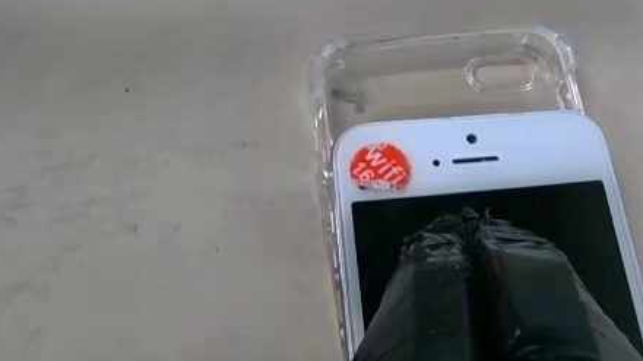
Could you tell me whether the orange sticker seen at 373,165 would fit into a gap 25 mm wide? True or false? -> True.
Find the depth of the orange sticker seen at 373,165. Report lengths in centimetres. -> Around 11.2 cm.
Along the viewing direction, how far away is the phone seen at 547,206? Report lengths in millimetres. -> Around 115 mm.
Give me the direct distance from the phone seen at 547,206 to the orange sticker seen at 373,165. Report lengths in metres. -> Around 0.035 m.
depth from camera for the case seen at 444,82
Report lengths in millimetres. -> Around 129 mm.
